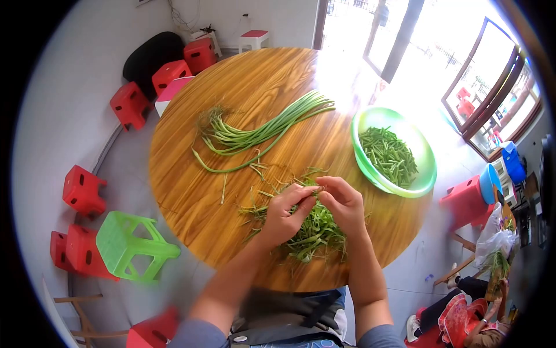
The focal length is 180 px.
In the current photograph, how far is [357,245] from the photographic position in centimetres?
28.5

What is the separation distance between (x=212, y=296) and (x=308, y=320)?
10.29 inches

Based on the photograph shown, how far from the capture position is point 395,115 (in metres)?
0.467

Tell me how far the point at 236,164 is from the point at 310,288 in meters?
0.355

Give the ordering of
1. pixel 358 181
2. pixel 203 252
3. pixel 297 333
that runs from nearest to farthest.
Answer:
1. pixel 297 333
2. pixel 203 252
3. pixel 358 181

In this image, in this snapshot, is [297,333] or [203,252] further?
[203,252]

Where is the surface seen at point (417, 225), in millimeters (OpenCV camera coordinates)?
(402, 138, 405)

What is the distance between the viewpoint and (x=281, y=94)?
58.2 cm

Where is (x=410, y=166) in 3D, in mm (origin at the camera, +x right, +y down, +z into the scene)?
(394, -41, 444)

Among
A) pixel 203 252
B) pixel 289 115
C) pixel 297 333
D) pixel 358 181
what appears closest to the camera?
pixel 297 333

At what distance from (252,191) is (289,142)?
6.90 inches

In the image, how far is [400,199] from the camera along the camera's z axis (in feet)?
1.408

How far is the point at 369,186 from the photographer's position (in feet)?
1.455

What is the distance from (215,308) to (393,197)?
51.3 centimetres

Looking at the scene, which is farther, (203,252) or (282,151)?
(282,151)

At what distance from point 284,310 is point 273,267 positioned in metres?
0.203

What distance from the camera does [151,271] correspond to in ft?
2.445

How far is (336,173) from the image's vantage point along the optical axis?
0.454 metres

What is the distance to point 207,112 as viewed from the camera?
1.707 ft

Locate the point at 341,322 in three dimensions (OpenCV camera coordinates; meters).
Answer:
(0.182, 0.446, 0.398)

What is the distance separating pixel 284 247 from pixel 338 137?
349mm

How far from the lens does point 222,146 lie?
0.483 m

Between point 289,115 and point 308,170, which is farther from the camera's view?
point 289,115
